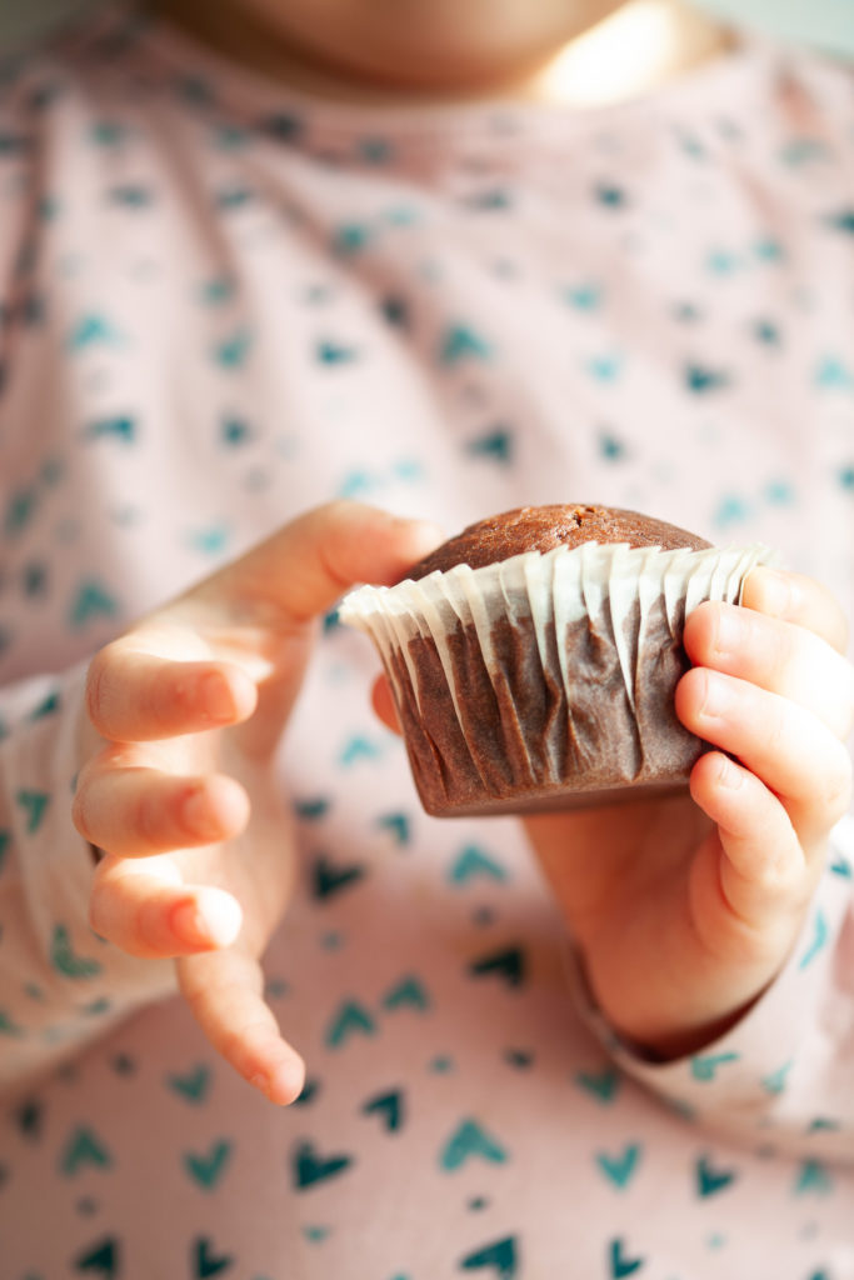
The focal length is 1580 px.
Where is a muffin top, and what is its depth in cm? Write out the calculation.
Location: (552, 534)
Opposite edges: (406, 575), (710, 544)
Apparent span = sqrt((710 - 406)**2 + (575 - 544)**2) = 306 px
Actual span ~ 5.0 cm
Depth = focal length * actual span / apparent span = 1580 * 5.0 / 306 = 25.8 cm
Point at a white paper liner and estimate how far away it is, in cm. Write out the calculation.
Location: (574, 654)
Opposite edges: (396, 704), (774, 558)
Apparent span = sqrt((774 - 396)**2 + (704 - 558)**2) = 405 px
Actual span ~ 6.3 cm
Depth = focal length * actual span / apparent span = 1580 * 6.3 / 405 = 24.6 cm
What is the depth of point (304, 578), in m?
0.291
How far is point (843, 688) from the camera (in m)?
0.256
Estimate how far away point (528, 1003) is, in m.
0.339
